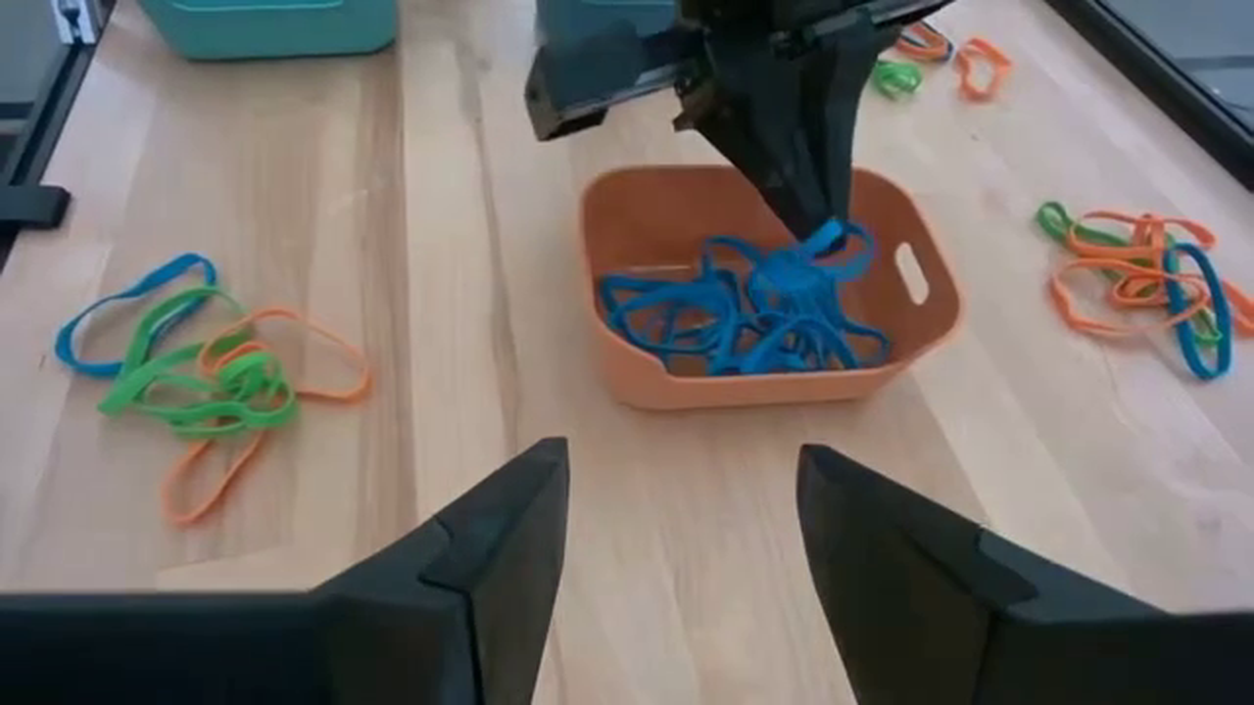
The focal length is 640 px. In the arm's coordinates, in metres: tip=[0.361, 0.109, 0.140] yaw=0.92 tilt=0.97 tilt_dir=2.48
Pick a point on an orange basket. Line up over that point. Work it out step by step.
Orange basket: pixel (655, 206)
Spot straight below the gripper: (652, 641)
Error right in the picture ≈ 0.002 m
Error up in the picture ≈ 0.182 m
Picture right, in the arm's axes = (cos(yaw), sin(yaw)) = (cos(0.92), sin(0.92)) = (0.606, 0.796)
Picture up, in the arm's axes = (-sin(yaw), cos(yaw)) = (-0.796, 0.606)
Move = error right × picture right + error up × picture up = 0.002 × (0.606, 0.796) + 0.182 × (-0.796, 0.606) = (-0.144, 0.112) m
New position = tip + move = (0.361, 0.109) + (-0.144, 0.112) = (0.217, 0.221) m
Distance to move = √((-0.144)² + 0.112²) = 0.182 m
Lined up before the move (within 0.02 m)? 0.182 ≥ 0.02, so no
